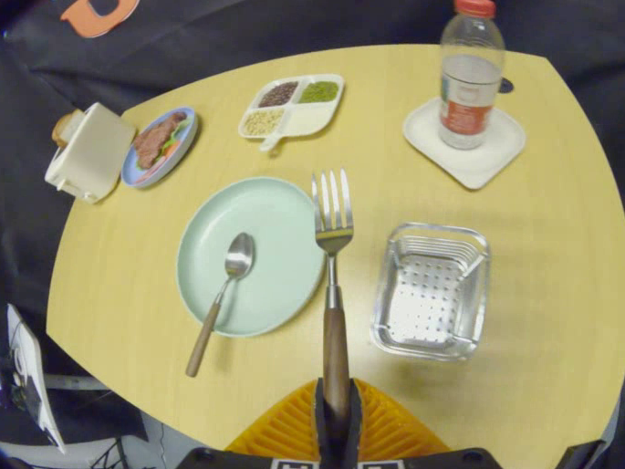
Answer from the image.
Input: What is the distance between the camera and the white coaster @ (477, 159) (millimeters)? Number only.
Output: 298
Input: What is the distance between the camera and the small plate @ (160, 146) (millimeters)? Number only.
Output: 494
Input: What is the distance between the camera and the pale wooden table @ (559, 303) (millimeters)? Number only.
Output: 207
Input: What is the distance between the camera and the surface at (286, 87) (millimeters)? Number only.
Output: 456
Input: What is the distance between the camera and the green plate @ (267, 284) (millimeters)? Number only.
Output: 323
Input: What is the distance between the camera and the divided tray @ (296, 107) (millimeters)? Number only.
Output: 419
